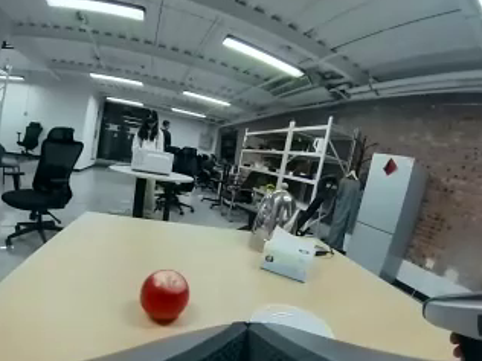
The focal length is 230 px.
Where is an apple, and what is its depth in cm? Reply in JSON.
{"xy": [165, 296], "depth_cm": 32.1}
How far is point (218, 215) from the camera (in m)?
4.371
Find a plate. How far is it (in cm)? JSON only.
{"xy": [296, 320], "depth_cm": 40.2}
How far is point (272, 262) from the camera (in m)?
0.611
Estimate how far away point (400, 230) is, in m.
2.285
